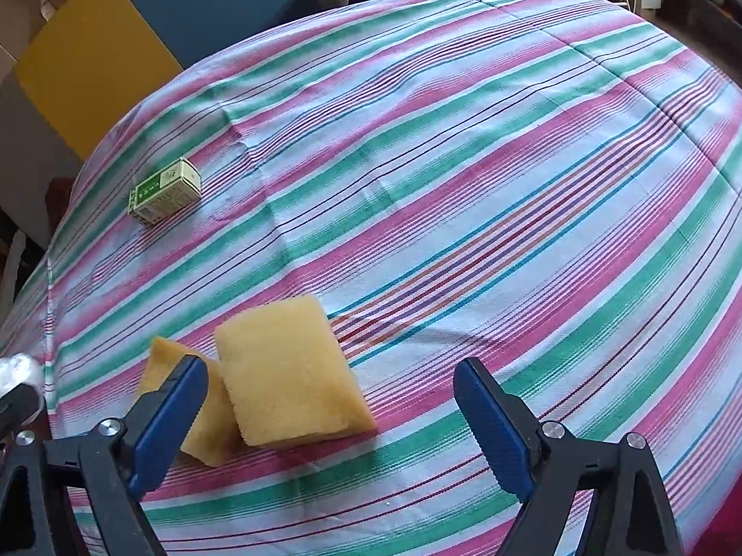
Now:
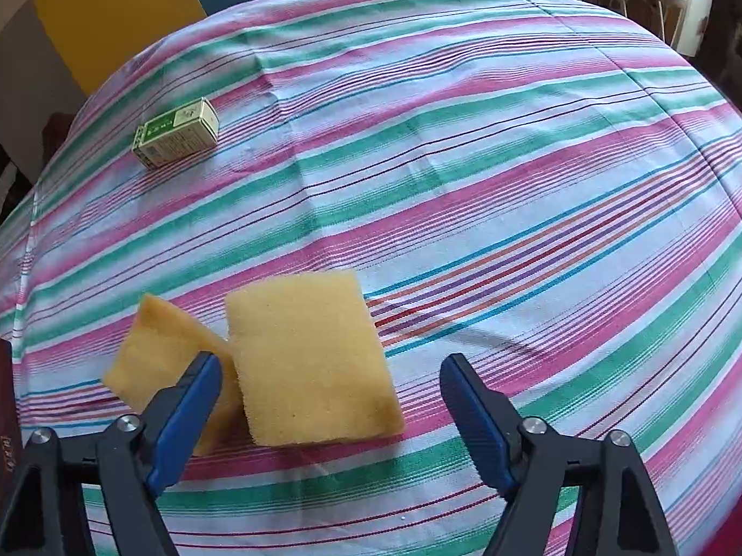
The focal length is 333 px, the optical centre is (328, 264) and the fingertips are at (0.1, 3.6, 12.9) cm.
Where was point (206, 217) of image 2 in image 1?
[200, 264]
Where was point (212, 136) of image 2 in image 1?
[195, 191]
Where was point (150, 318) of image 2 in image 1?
[161, 357]
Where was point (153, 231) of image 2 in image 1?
[157, 283]
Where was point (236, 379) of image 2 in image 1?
[227, 396]
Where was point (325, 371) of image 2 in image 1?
[296, 380]
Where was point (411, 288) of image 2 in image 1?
[372, 301]
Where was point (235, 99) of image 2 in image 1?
[211, 153]
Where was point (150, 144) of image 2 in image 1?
[143, 206]
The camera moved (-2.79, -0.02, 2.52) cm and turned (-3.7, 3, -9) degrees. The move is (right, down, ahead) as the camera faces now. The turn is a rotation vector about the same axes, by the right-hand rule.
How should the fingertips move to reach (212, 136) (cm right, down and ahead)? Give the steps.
Same point in image 1: (195, 191)
Lens distortion: significant, but it mostly cancels in the depth
Corrected for the turn = (195, 191) rotated by (3.7, -3, 9) degrees = (187, 144)
Parallax in x = 187 − 212 = -25 px
Pixels from centre = 187 − 328 = -141 px
Depth = (focal length × move right − pixels from centre × move ahead) ÷ parallax = (333 × (-2.79) − (-141) × 2.52) ÷ (-25) = (-929.07 − (-355.32)) ÷ (-25) = -573.75 ÷ (-25) = 22.9 cm
Right of the camera ≈ -8.9 cm
Down from the camera ≈ -9.8 cm
Offset = (right, down, depth) − fingertips = (-8.9, -9.8, 22.9) − (0.1, 3.6, 12.9) = (-9.0, -13.4, 10.0) cm
Would closing now pinch that exact spot? no
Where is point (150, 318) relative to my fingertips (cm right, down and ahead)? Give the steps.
Same point in image 1: (161, 357)
Lens distortion: too large to triangulate
Depth by eye ≈ 15.0 cm
Right of the camera ≈ -9.1 cm
Down from the camera ≈ 2.8 cm
Offset = (right, down, depth) − fingertips = (-9.1, 2.8, 15.0) − (0.1, 3.6, 12.9) = (-9.2, -0.8, 2.1) cm
Would closing now pinch that exact spot? no
